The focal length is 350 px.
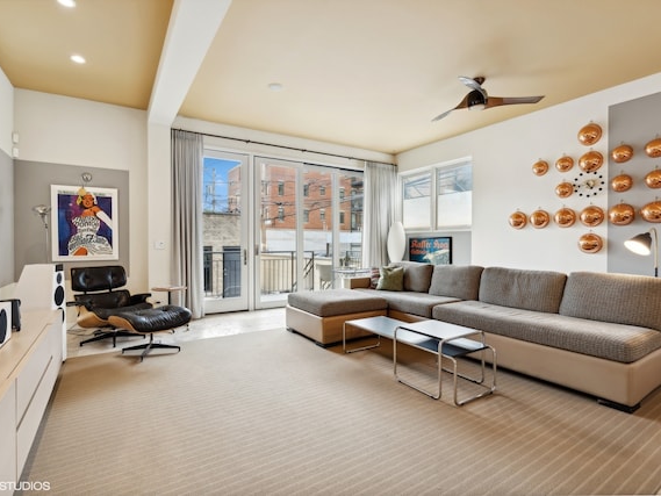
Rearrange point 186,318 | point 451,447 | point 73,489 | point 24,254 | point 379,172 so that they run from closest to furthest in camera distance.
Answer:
point 73,489, point 451,447, point 186,318, point 24,254, point 379,172

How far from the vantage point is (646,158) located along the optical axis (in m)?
3.80

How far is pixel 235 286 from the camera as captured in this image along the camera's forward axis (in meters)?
5.53

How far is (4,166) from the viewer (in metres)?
3.70

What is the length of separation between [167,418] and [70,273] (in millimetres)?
3095

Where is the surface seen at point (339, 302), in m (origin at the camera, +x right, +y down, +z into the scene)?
(0.10, 0.59, 3.81)

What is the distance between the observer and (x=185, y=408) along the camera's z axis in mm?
2320

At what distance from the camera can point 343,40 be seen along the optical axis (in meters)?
3.03

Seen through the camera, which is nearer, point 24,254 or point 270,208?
point 24,254

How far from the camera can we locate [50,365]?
2.23m

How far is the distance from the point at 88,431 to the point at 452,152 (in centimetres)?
579

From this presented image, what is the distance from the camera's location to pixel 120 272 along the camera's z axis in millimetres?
4181

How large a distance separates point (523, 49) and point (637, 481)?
328cm

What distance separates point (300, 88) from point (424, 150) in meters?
3.15

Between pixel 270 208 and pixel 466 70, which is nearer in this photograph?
pixel 466 70

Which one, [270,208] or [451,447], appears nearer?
[451,447]

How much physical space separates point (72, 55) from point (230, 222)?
273cm

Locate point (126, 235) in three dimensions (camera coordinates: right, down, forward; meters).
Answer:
(-2.71, -0.17, 4.63)

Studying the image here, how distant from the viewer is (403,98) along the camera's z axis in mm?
4285

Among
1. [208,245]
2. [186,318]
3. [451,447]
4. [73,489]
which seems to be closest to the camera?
[73,489]

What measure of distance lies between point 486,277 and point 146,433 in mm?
3441

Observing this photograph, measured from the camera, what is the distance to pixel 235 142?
5.37 meters

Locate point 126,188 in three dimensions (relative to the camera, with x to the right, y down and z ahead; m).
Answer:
(-2.72, -0.79, 4.64)
